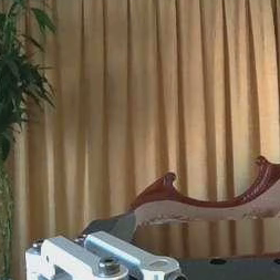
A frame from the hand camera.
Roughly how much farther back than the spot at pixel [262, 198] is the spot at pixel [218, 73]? 0.58m
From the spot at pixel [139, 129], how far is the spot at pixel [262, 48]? 1.10m
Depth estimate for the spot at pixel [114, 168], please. 3.23m
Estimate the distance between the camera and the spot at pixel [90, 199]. 3.25m
